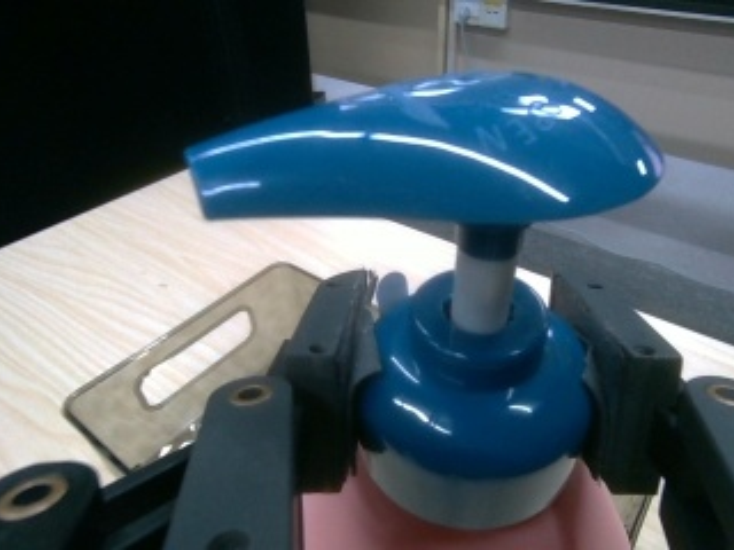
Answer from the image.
- farther from viewpoint the spot at 150,166 vs the spot at 326,431: the spot at 150,166
- farther from viewpoint the spot at 682,122 vs the spot at 79,255: the spot at 682,122
- farther from viewpoint the spot at 329,305 vs the spot at 3,315: the spot at 3,315
- the spot at 436,296 distance to camera: 0.08 m
- Euclidean the spot at 329,305–the spot at 150,166: 1.26 m
- Distance (the spot at 3,315, the spot at 79,255): 0.09 m
